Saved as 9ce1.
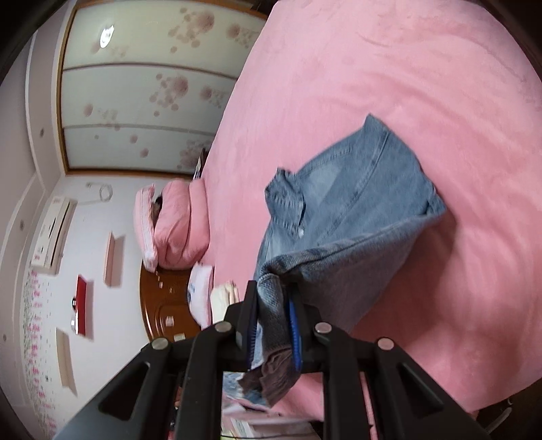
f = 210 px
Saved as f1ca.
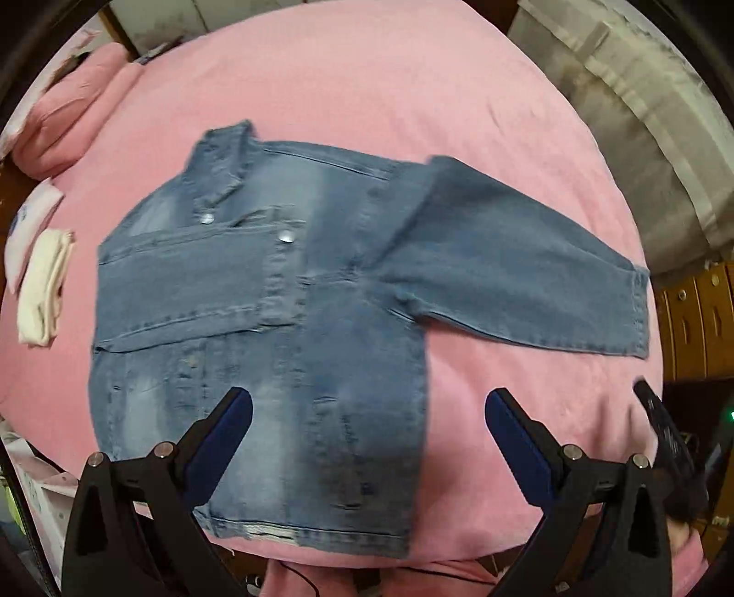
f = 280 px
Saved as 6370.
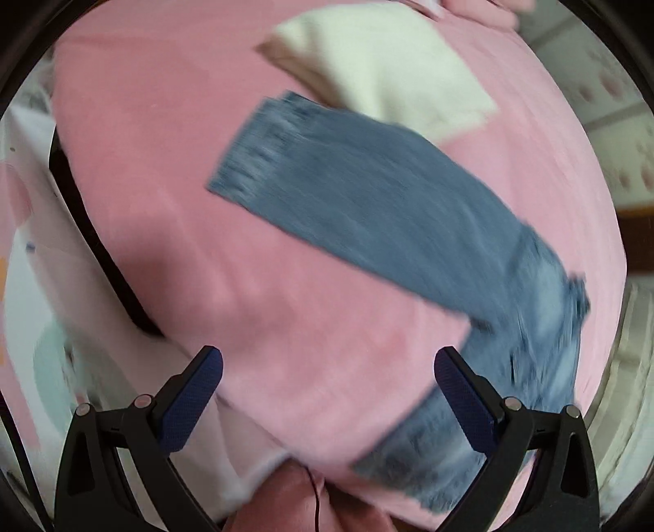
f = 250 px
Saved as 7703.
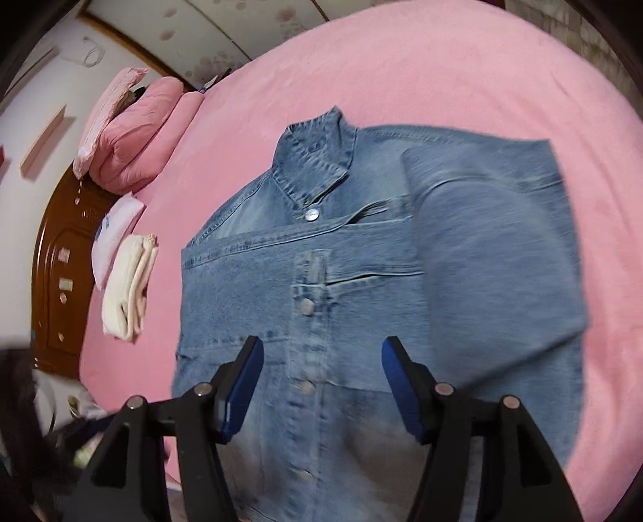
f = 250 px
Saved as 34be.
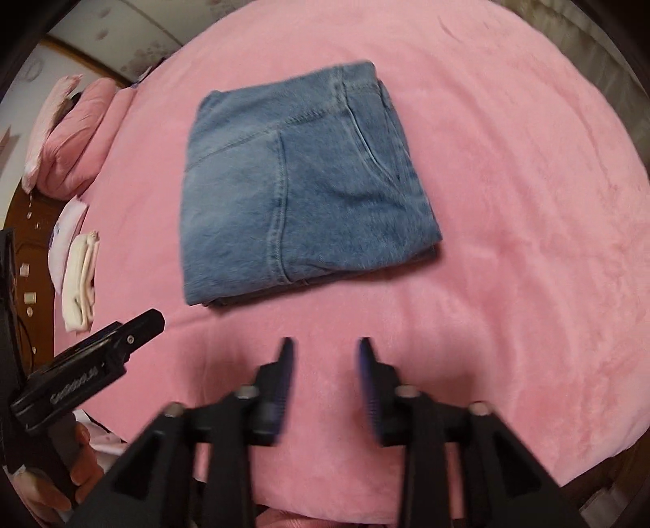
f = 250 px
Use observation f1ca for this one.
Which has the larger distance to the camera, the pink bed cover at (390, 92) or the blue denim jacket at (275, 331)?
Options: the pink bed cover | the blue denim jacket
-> the pink bed cover
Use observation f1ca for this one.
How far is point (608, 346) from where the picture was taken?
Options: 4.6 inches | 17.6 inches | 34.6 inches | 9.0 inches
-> 9.0 inches
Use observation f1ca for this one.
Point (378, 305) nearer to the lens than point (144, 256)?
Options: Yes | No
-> Yes
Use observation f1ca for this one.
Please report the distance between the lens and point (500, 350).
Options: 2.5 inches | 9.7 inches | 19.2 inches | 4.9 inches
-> 9.7 inches
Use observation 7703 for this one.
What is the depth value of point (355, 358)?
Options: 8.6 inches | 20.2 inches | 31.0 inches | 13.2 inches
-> 8.6 inches
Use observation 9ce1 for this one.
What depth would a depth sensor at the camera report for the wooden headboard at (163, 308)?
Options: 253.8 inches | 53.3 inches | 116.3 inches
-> 53.3 inches
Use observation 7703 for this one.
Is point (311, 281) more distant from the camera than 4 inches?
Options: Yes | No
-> Yes
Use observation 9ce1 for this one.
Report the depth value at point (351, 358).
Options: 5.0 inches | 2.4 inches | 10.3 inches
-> 2.4 inches
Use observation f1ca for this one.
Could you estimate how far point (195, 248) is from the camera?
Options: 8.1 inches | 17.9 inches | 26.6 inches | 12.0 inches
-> 12.0 inches
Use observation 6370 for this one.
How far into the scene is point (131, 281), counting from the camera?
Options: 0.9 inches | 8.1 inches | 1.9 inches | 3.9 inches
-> 8.1 inches
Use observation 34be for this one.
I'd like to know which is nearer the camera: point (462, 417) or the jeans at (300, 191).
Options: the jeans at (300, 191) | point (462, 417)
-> point (462, 417)
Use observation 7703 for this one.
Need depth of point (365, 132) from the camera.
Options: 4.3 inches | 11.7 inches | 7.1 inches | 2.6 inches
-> 11.7 inches
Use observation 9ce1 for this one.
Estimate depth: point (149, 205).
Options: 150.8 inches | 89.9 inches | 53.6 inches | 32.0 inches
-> 53.6 inches
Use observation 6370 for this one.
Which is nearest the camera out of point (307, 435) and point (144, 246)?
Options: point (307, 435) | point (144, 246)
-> point (144, 246)
